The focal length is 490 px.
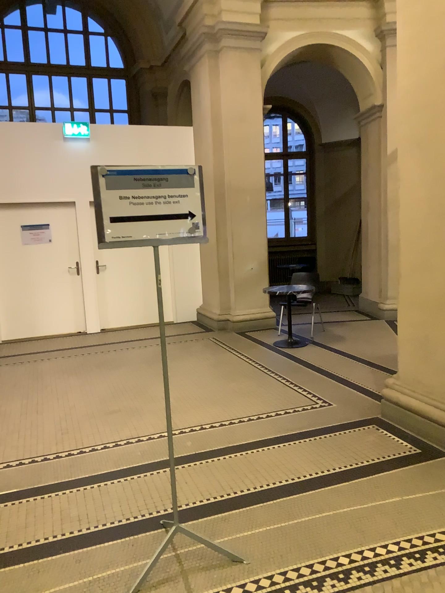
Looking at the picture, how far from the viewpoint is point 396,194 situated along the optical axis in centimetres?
358

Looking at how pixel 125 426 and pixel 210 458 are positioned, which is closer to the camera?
pixel 210 458

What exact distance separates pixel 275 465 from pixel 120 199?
192 centimetres

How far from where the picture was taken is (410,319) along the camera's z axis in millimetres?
3480

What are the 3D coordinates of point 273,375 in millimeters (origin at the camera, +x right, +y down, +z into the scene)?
(515, 846, 4879)

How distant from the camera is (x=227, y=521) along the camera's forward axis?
2447mm

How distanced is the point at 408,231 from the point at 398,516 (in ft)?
6.11

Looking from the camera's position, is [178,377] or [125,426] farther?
[178,377]

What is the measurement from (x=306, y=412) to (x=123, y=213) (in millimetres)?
2488

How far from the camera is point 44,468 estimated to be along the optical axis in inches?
122

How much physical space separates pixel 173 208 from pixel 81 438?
2195 mm

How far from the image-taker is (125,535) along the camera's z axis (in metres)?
2.39

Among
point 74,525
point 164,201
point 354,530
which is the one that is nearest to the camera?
point 164,201

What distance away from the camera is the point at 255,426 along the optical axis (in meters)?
3.65

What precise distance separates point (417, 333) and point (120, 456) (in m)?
2.17

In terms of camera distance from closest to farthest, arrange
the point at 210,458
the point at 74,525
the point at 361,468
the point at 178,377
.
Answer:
the point at 74,525
the point at 361,468
the point at 210,458
the point at 178,377

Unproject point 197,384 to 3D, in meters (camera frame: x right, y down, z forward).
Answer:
(-0.24, 0.91, 4.73)

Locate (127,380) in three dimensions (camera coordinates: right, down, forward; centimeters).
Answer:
(-93, 89, 488)

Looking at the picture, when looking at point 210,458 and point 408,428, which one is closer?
point 210,458

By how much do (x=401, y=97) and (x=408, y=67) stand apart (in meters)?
0.19

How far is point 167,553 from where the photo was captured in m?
2.22

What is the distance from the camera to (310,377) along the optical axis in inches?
185

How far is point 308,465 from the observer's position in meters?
2.99
